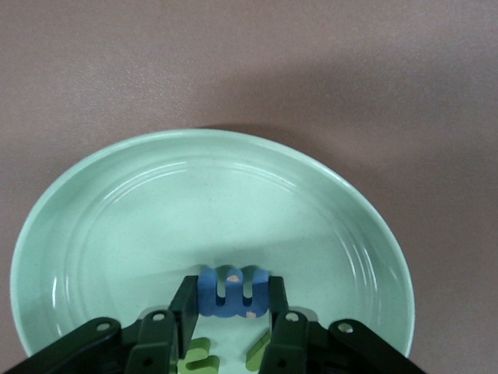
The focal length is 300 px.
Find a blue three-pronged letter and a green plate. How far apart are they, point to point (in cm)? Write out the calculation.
Blue three-pronged letter: pixel (232, 292), depth ≈ 15.1 cm
Green plate: pixel (117, 202), depth ≈ 15.4 cm
Offset in the image plane ≈ 7.4 cm
Depth offset = 15.4 - 15.1 = 0.3 cm
Total distance = sqrt(offset in the image plane^2 + depth offset^2) = sqrt(7.4^2 + 0.3^2) = 7.4 cm
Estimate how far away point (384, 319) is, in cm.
15.4
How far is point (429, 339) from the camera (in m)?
0.18
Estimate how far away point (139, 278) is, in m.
0.17
